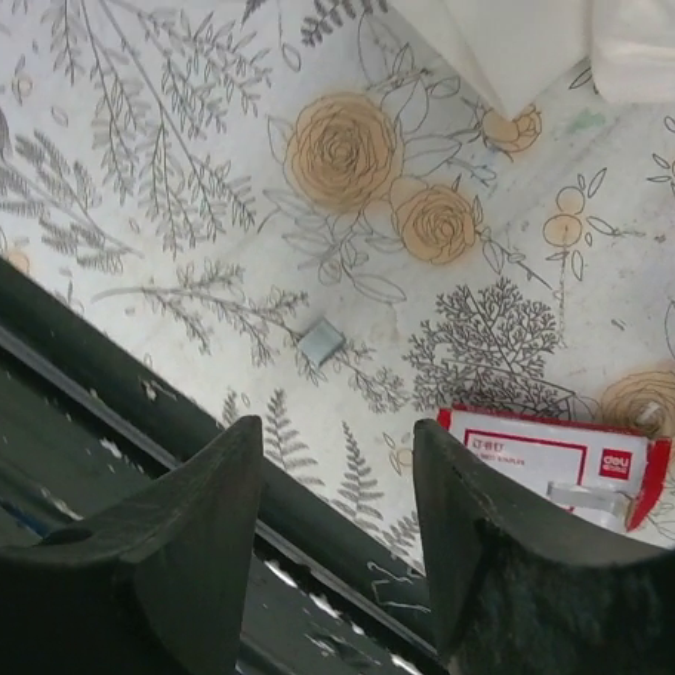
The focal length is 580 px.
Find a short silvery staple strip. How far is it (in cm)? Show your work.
Position in the image: (320, 342)
Edge pixels: (306, 358), (335, 328)
Size in the image = √((335 − 306)² + (358 − 328)²) = 42 px
Physical size ≈ 1.6 cm
Depth = focal length × physical size ÷ size in the image = 580 × 1.6 ÷ 42 = 22.1 cm
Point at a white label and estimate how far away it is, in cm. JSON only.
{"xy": [554, 450], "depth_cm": 20.3}
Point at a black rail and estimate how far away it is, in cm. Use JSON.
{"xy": [83, 400], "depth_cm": 24.9}
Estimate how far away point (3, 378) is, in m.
0.247
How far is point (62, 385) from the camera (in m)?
0.248
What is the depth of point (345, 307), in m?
0.216
